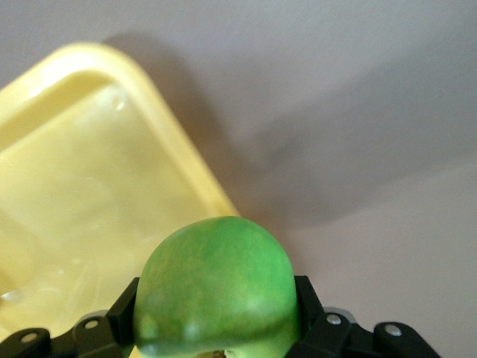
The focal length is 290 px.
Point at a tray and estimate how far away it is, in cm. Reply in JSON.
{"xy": [89, 186], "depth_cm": 22.8}
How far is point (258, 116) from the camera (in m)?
0.20
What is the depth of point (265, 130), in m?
0.20
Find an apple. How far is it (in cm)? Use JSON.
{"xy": [216, 287], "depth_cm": 11.3}
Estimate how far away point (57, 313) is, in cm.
30.7
